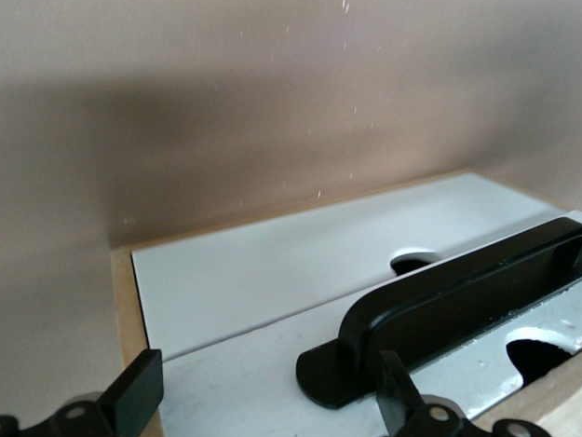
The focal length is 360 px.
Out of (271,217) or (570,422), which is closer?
(570,422)

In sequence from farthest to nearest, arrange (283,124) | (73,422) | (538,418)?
(283,124) > (538,418) > (73,422)

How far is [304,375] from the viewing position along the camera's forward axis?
0.164 metres

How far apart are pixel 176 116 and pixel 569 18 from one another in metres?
0.397

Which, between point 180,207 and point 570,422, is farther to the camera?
point 180,207

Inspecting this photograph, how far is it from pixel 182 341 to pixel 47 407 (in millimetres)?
180

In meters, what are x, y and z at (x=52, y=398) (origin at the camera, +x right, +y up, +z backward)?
(-0.183, -0.138, -0.274)

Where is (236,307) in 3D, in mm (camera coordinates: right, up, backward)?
(-32, -51, -207)

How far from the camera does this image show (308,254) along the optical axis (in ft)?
0.826

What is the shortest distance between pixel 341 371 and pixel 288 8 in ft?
0.703

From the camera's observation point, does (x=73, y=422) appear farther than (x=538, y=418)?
No

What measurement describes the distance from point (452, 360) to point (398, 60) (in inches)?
8.89

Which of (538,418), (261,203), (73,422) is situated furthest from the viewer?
(261,203)

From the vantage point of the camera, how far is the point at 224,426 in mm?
148

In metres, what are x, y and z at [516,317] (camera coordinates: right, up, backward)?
(0.125, -0.055, -0.198)

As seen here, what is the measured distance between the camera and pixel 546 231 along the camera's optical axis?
206 millimetres

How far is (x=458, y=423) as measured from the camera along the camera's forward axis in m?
0.099

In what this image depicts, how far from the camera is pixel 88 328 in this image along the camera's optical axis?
263mm

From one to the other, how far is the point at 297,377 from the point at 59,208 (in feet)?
0.567

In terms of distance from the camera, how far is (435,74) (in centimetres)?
31.1

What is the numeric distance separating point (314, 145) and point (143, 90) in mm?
130

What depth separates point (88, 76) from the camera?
0.642 feet

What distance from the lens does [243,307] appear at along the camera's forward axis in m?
0.208
